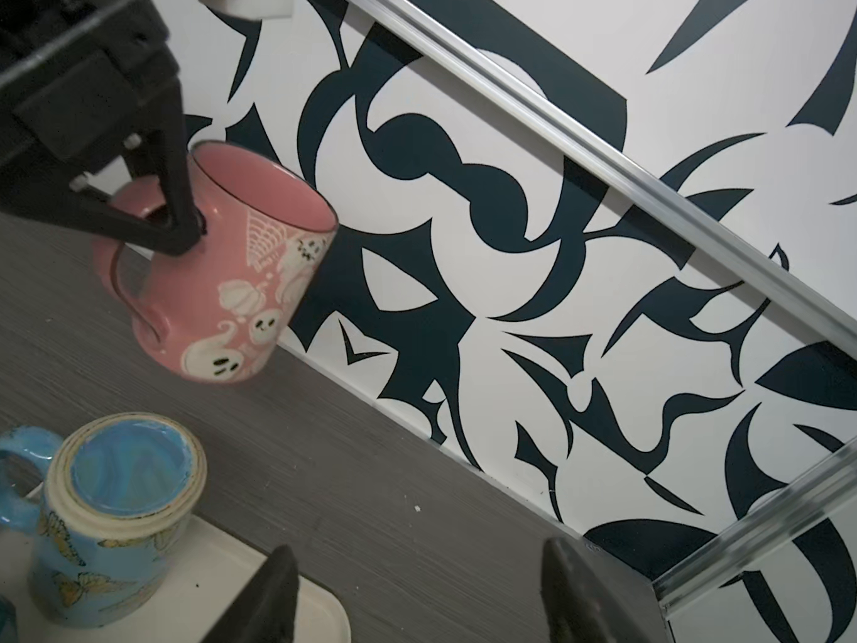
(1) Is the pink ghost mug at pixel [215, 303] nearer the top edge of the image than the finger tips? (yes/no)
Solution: Yes.
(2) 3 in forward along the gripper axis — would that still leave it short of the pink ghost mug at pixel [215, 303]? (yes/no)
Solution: Yes
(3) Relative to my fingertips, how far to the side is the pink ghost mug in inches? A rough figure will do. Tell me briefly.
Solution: Probably 4 in left.
